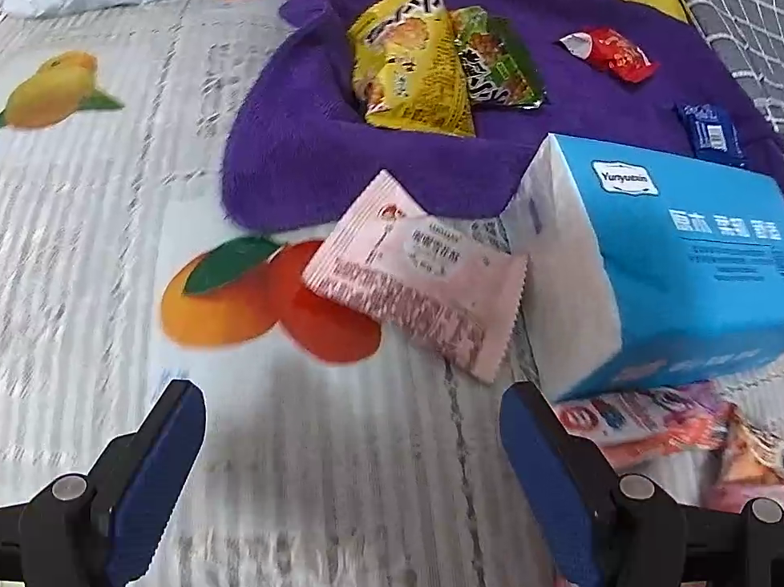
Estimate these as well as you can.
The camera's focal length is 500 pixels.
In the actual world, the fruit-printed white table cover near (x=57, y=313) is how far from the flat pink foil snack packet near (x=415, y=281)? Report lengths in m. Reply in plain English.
A straight line from the fruit-printed white table cover near (x=57, y=313) to the flat pink foil snack packet near (x=415, y=281) would be 0.137 m long.
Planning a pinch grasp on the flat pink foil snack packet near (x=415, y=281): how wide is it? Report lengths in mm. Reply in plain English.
The flat pink foil snack packet near (x=415, y=281) has a width of 43 mm.
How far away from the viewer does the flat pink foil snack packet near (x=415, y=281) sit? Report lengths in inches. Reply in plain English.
The camera sees the flat pink foil snack packet near (x=415, y=281) at a depth of 6.9 in.
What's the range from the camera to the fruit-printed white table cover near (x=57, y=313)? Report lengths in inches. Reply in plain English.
The z-distance from the camera to the fruit-printed white table cover near (x=57, y=313) is 6.5 in.
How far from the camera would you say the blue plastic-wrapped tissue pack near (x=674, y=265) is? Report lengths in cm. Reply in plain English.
The distance between the lens and the blue plastic-wrapped tissue pack near (x=674, y=265) is 14.2 cm.
